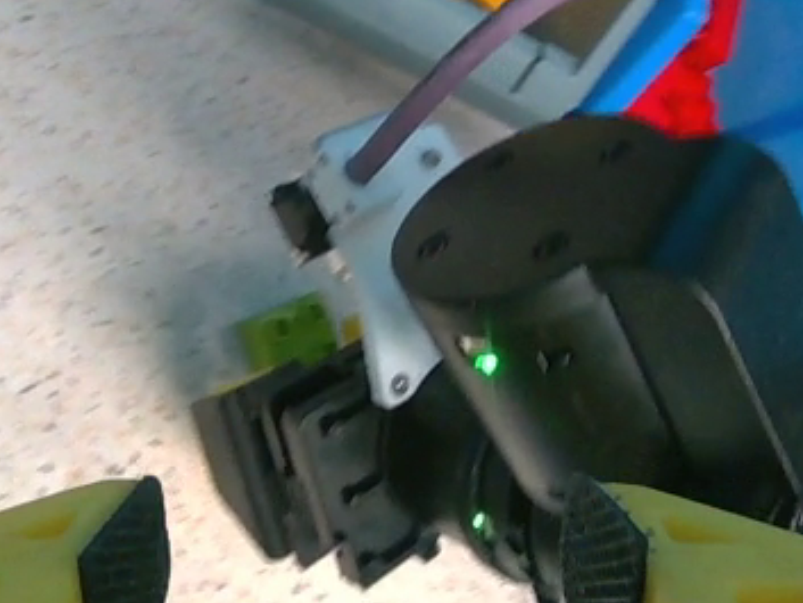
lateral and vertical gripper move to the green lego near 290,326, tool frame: left by 3.0 cm, down by 12.7 cm
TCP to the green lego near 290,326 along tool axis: 21.7 cm
